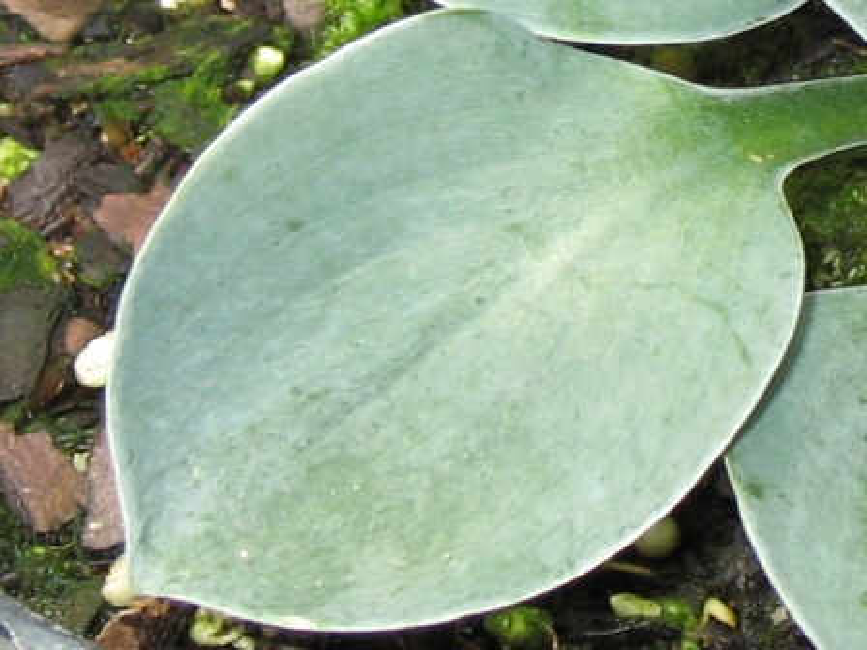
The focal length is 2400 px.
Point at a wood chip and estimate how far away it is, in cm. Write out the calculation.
Pixel: (101, 500)
Edge pixels: (101, 428), (101, 550)
Size in the image = 550 − 428 = 122 px
True size ≈ 1.5 cm
Distance = focal length × true size ÷ size in the image = 2400 × 1.5 ÷ 122 = 29.5 cm
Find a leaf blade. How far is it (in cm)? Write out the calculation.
Pixel: (440, 331)
Edge pixels: (126, 511), (747, 157)
Size in the image = √((747 − 126)² + (511 − 157)²) = 715 px
True size ≈ 7.3 cm
Distance = focal length × true size ÷ size in the image = 2400 × 7.3 ÷ 715 = 24.5 cm
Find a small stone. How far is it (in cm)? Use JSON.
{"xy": [95, 362], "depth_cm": 29.6}
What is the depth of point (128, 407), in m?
0.236
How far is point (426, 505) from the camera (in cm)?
24.1
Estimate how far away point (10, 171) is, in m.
0.307
